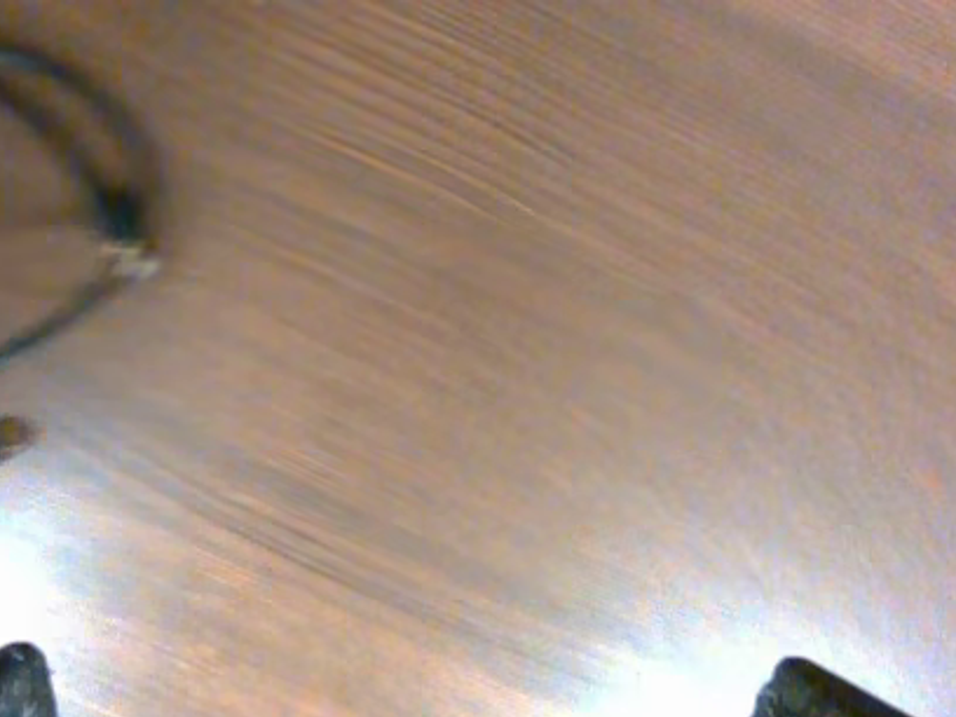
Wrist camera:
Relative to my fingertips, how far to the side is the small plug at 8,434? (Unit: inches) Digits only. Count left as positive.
7.0
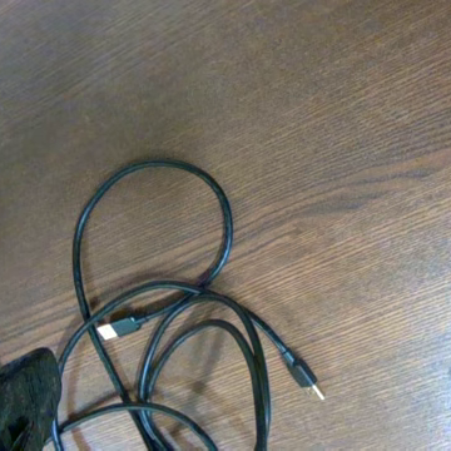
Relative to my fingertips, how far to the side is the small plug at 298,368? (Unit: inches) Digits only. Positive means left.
-1.0
